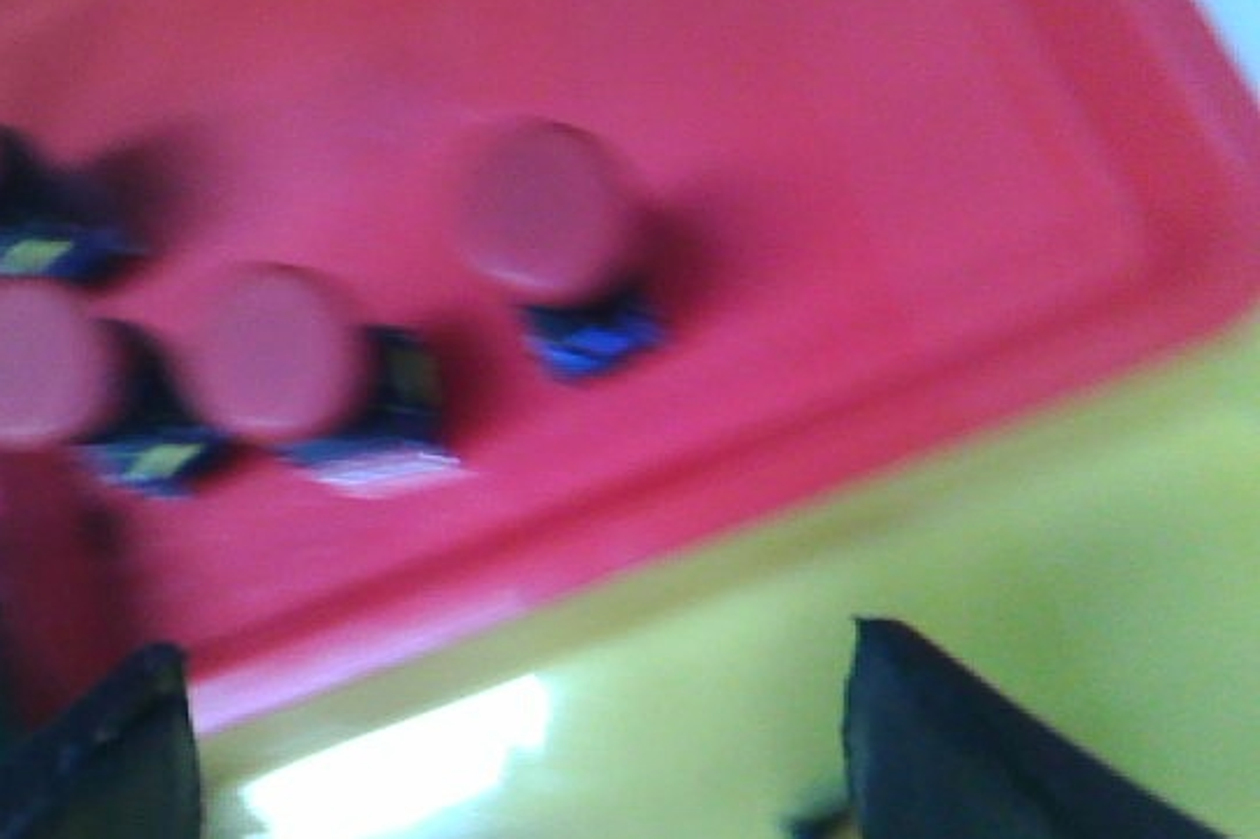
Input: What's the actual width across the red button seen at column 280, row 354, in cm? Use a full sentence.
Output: The red button seen at column 280, row 354 is roughly 3.6 centimeters across.
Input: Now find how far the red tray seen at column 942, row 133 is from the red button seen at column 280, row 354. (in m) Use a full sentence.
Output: The 3D distance between the red button seen at column 280, row 354 and the red tray seen at column 942, row 133 comes to 0.182 meters.
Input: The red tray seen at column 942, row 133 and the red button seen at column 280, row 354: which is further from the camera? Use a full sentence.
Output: From the camera's viewpoint, the farther of the red tray seen at column 942, row 133 and the red button seen at column 280, row 354 is the red tray.
